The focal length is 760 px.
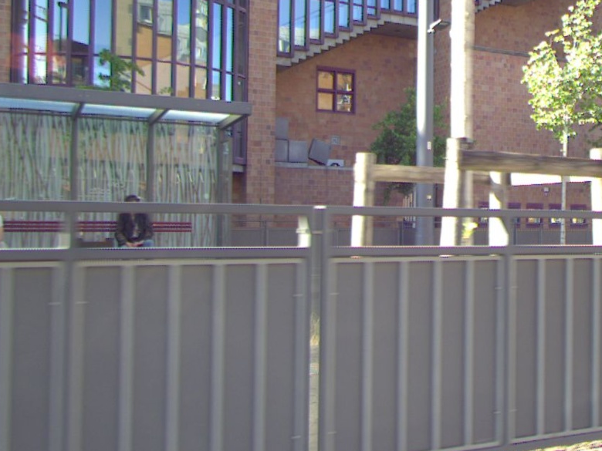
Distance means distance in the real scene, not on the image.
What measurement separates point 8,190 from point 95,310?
11.4ft

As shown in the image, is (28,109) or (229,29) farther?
(229,29)

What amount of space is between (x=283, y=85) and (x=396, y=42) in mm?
5564

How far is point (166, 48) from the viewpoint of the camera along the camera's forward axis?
25496 mm

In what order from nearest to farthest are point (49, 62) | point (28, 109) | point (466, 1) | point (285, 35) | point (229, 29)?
point (466, 1) < point (28, 109) < point (229, 29) < point (49, 62) < point (285, 35)

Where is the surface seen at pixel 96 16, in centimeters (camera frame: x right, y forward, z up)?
(-741, 2983, 747)

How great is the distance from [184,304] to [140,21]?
839 inches

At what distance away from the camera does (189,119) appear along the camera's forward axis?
14099mm

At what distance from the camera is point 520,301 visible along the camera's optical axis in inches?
107

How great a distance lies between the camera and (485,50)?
30.9 meters

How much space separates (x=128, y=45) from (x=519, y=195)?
54.3 ft

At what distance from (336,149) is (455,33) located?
2931 cm

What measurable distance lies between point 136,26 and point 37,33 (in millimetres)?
3364

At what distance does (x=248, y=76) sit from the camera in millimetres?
27730

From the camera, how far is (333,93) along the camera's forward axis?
36557 mm

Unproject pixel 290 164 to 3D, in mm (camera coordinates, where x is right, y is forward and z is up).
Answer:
(-294, 29273, 2241)

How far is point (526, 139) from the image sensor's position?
3167cm

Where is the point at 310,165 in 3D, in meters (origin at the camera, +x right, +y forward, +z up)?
(0.44, 29.52, 2.24)

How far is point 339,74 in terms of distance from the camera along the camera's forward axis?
36.7 meters

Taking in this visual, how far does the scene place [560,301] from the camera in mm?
2786

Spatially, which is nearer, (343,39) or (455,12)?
(455,12)

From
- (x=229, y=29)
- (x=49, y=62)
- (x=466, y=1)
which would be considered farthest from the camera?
(x=49, y=62)

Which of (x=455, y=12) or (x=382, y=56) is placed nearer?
(x=455, y=12)
